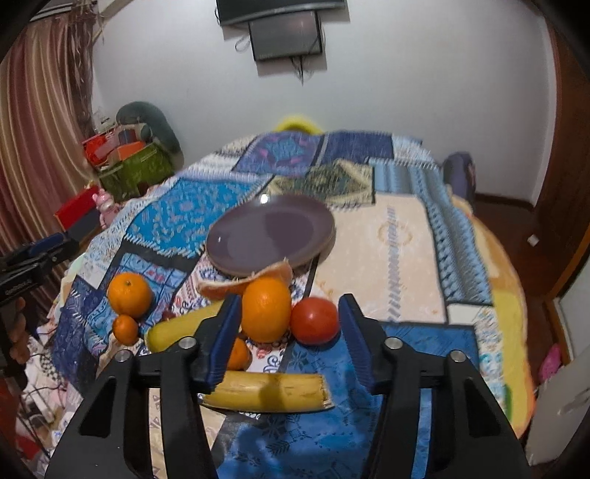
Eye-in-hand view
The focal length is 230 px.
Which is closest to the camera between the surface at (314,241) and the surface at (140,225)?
The surface at (314,241).
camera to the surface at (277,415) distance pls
155 millimeters.
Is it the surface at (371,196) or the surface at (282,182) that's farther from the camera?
The surface at (282,182).
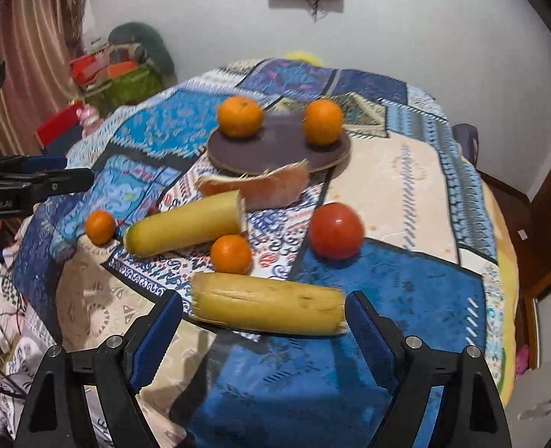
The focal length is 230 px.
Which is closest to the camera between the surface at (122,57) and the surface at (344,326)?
The surface at (344,326).
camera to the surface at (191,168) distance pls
276 millimeters.
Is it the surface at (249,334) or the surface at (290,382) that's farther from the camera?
The surface at (249,334).
